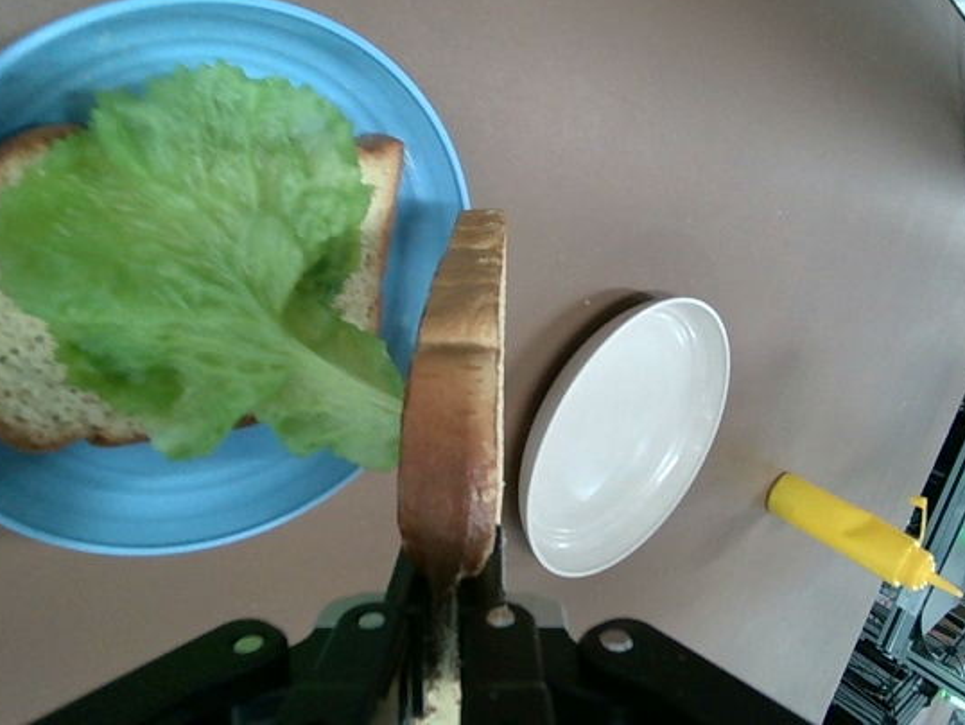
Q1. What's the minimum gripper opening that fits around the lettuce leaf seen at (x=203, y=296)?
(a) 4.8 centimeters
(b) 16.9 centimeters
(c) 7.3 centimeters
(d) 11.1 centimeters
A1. d

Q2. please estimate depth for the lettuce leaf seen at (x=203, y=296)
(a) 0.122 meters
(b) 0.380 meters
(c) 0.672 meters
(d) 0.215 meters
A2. d

